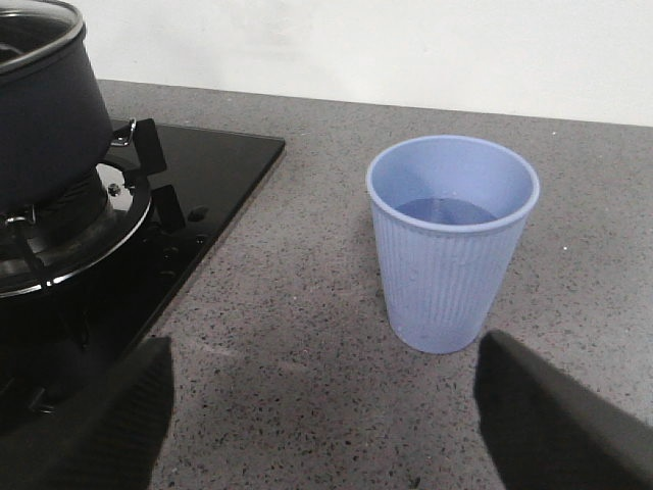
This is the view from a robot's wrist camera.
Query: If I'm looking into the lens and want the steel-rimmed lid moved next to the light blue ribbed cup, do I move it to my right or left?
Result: Left.
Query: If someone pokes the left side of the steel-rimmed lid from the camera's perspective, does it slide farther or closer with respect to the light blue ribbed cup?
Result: Closer.
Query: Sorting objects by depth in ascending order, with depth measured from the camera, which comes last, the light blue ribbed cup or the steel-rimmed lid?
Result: The steel-rimmed lid.
